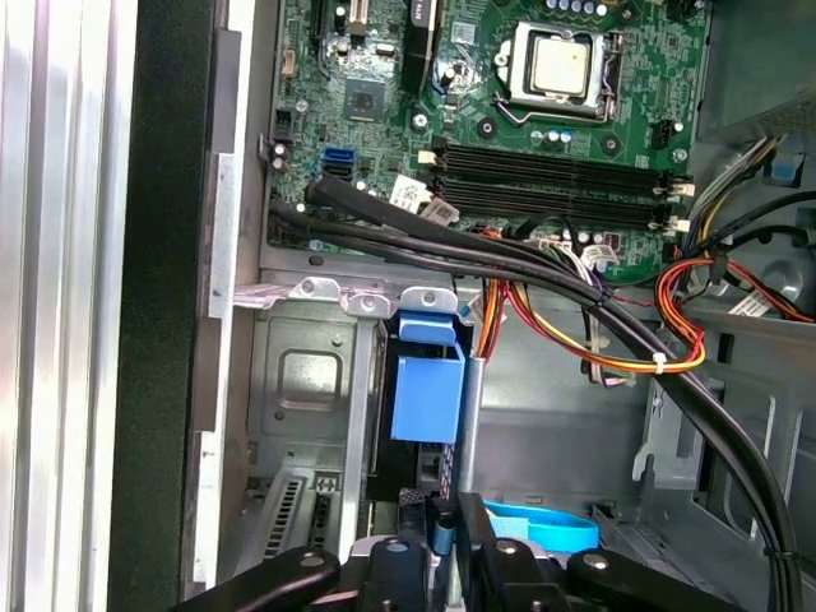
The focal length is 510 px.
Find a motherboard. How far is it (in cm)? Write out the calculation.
Location: (508, 111)
Edges: (272, 121), (690, 143)
Apparent size = sqrt((690 - 272)^2 + (143 - 121)^2) = 419 px
Real size: about 24.4 cm
Depth = focal length * real size / apparent size = 510 * 24.4 / 419 = 29.7 cm
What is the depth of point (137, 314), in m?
0.128
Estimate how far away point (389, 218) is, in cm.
21.9
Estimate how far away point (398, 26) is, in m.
0.280
